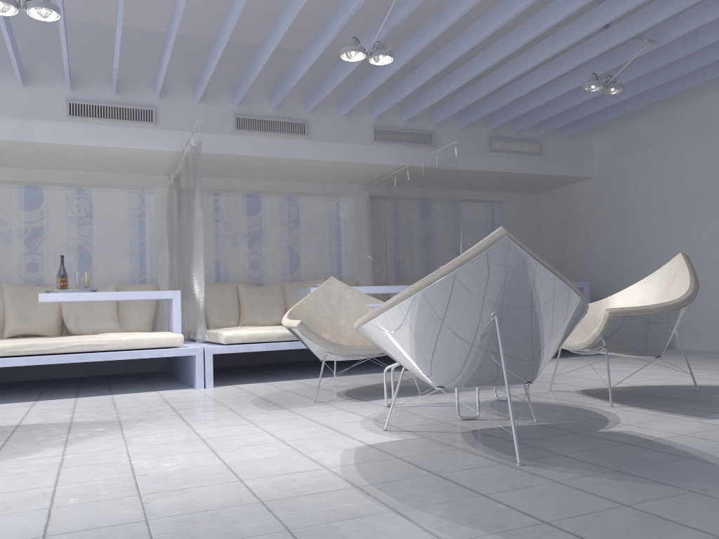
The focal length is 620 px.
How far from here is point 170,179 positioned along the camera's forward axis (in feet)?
20.0

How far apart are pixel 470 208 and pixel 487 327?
20.2ft

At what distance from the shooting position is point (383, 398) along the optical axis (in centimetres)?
357

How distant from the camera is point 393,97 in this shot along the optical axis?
19.2 feet

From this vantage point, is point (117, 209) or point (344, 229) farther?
point (344, 229)

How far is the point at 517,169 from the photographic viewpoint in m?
6.99

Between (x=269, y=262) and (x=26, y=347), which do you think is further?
(x=269, y=262)

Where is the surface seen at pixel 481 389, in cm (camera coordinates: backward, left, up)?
(-383, -75, -74)

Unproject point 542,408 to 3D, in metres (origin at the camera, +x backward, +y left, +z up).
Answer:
(-3.00, -0.88, -0.67)

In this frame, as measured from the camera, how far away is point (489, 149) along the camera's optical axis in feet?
22.4

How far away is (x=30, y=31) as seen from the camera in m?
5.14

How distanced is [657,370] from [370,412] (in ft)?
8.24

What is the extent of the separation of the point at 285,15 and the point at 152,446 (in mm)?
2994

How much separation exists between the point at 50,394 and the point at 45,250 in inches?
84.7

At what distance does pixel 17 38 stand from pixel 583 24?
14.7 feet

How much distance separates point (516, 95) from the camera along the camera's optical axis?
5.83 m

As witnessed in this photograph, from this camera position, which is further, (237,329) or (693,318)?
(693,318)

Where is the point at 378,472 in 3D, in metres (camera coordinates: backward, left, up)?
(-1.92, -0.06, -0.63)

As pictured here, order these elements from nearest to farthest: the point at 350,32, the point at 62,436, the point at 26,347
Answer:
the point at 62,436
the point at 26,347
the point at 350,32

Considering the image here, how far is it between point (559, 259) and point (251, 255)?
12.9 ft

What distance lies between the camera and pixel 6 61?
16.6ft

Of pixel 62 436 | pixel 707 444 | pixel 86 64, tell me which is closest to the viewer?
pixel 707 444

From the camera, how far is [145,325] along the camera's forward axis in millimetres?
6096
